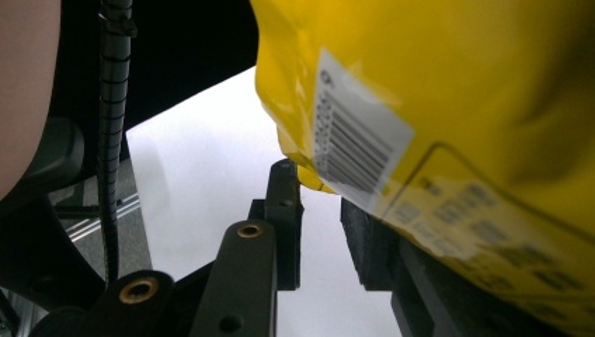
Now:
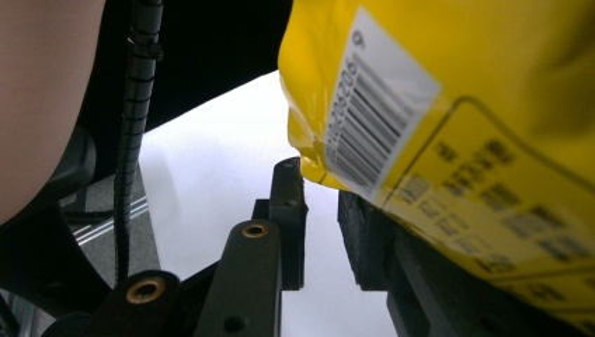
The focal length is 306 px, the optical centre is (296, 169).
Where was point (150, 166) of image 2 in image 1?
[141, 159]
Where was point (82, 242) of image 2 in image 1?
[79, 236]
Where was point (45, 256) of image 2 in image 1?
[36, 250]
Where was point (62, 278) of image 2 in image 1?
[54, 272]
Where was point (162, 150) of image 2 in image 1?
[152, 142]
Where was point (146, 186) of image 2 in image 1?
[137, 178]
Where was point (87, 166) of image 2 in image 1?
[74, 158]
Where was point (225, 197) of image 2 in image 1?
[216, 189]
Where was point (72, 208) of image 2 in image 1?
[69, 202]
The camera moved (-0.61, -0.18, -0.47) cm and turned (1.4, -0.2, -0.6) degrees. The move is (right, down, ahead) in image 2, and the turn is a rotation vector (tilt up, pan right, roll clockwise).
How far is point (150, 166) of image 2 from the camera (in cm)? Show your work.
In image 1: (141, 159)
Lens distortion: small
With the camera's turn undone = (141, 159) rotated by (-1.4, 0.2, 0.6) degrees = (143, 165)
Shift in x = 143 - 150 = -7 px, too small to triangulate
Depth by eye: about 34.5 cm
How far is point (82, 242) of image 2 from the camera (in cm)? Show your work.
In image 1: (79, 236)
Lens distortion: small
With the camera's turn undone = (79, 236) rotated by (-1.4, 0.2, 0.6) degrees = (79, 241)
Shift in x = 79 - 82 = -3 px, too small to triangulate
Depth by eye: about 113.6 cm
